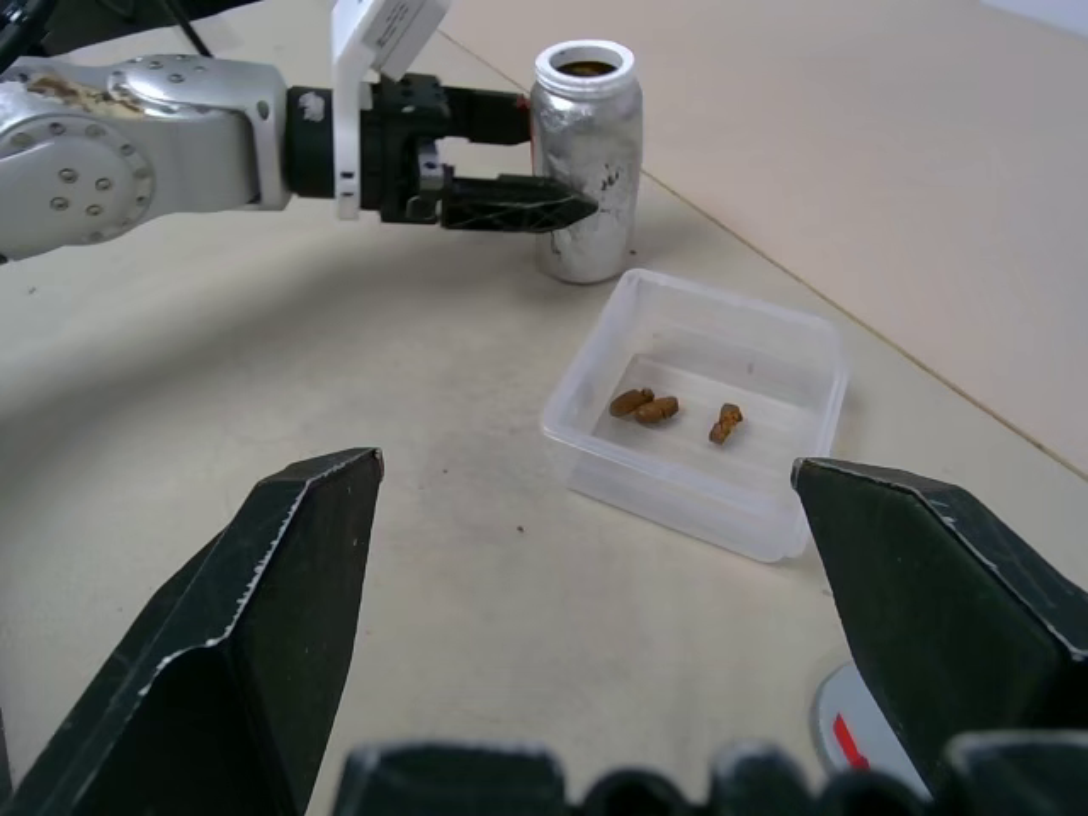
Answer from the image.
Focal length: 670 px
A grasp on the box requires a jaw opening of about 11.5cm.
Of the two, the lid and the box, the one nearest the camera is the lid.
The segment joining the box and the lid has a length of 13.8cm.
